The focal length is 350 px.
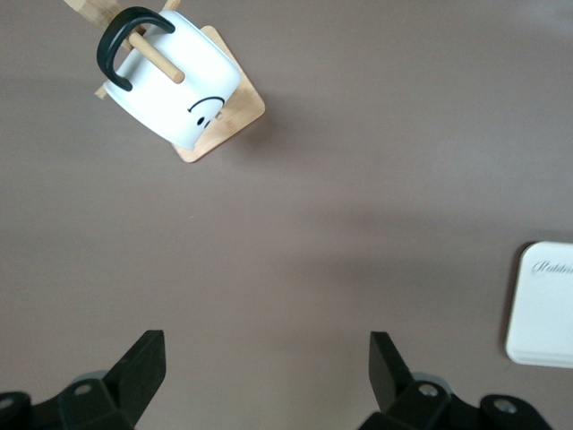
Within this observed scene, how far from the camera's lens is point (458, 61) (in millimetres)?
558

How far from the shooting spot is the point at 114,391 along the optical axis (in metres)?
0.115

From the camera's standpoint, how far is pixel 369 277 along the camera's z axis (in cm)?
60.5

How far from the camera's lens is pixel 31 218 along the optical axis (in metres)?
0.590

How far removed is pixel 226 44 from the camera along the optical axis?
0.555m

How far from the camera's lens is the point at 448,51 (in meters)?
0.556

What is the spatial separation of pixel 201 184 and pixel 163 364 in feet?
1.496

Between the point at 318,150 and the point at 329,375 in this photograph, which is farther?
the point at 329,375

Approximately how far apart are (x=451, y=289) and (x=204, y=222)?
446 millimetres

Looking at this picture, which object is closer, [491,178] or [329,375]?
[491,178]

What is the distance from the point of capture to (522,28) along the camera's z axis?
0.552 meters

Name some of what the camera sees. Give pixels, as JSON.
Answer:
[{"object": "cup", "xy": [178, 85]}]

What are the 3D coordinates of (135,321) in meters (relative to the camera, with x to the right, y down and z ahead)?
(-0.274, 0.182, 0.614)

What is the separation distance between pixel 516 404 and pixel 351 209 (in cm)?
49.8

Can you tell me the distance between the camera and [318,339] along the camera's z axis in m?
0.619

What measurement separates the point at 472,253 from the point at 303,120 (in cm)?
37.0

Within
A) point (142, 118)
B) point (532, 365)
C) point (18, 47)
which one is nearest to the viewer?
point (142, 118)

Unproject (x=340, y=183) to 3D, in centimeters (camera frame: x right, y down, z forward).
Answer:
(8.6, -6.0, 58.4)
